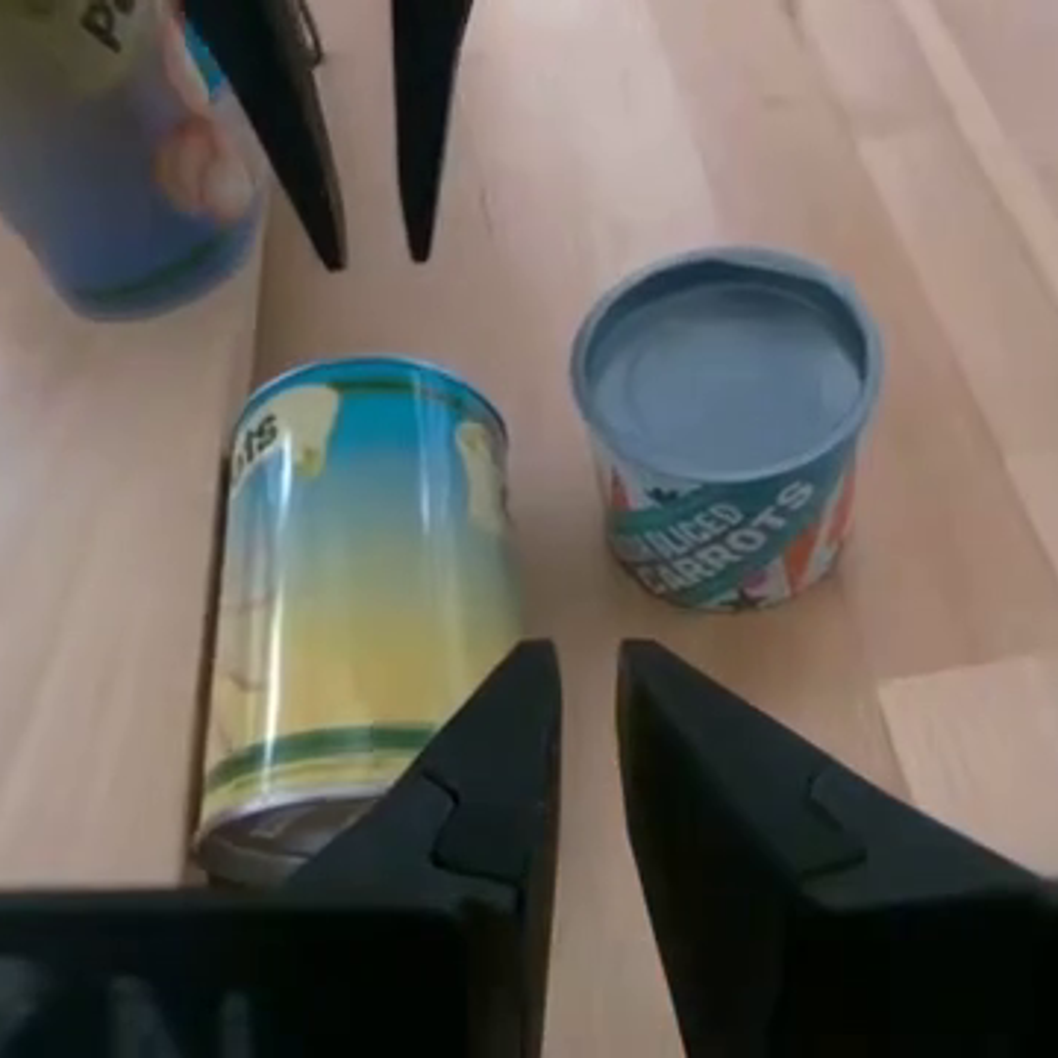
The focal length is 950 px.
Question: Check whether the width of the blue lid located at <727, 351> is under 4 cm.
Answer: No

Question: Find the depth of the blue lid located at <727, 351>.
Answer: 8.3 in

